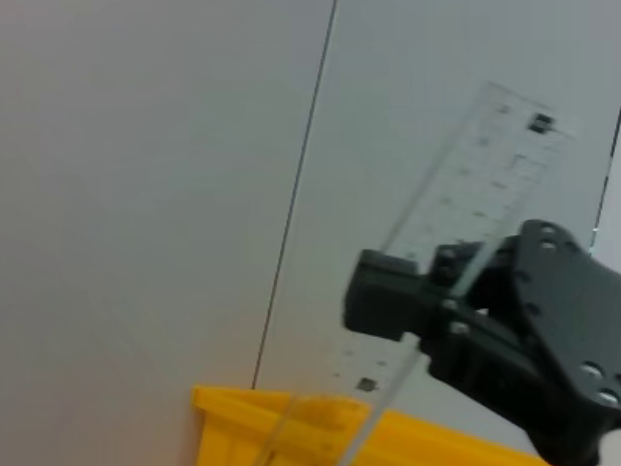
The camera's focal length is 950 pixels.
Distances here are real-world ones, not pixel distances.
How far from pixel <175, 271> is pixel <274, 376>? 11.0 cm
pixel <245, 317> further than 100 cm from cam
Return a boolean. false
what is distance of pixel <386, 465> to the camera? 43.1 cm
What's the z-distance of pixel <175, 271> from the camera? 50.3 cm
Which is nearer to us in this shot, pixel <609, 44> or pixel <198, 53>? pixel <198, 53>
